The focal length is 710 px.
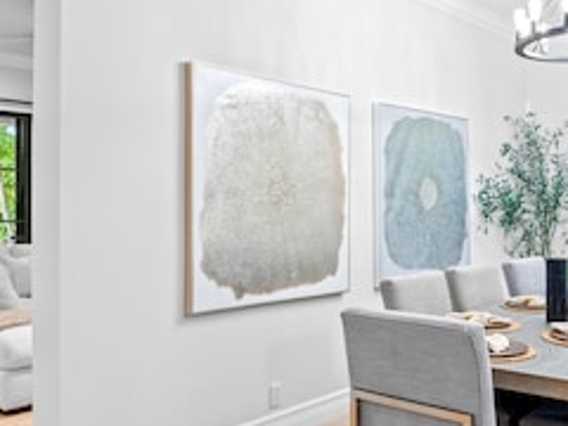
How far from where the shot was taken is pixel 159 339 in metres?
3.16

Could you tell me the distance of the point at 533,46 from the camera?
3.34 meters

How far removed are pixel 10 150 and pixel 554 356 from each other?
633 cm

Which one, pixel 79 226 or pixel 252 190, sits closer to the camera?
pixel 79 226

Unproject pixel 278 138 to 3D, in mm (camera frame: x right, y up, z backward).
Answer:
(-18, 377, -3608)

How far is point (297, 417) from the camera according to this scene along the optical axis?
3774mm

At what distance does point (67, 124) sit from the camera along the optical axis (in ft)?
9.30

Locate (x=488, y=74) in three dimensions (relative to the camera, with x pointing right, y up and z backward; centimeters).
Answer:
(161, 108, -540)

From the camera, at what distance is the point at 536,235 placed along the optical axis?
548 centimetres

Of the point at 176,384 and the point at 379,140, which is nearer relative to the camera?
the point at 176,384

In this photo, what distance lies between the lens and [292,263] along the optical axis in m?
3.70

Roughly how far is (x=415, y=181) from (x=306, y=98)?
117 centimetres

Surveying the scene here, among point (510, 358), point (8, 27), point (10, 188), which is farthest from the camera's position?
point (10, 188)

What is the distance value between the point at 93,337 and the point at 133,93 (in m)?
1.01

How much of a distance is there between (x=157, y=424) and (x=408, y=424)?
4.67 ft

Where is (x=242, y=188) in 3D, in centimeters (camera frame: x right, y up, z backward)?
(-18, 12, -344)

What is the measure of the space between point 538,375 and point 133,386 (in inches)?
67.5

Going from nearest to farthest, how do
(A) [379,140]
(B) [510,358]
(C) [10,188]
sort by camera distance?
(B) [510,358], (A) [379,140], (C) [10,188]

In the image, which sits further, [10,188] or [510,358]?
[10,188]

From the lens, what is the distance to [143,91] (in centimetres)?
308

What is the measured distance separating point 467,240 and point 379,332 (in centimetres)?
317

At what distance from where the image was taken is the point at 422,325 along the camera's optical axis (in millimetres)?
1978

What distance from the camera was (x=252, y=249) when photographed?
3494 millimetres
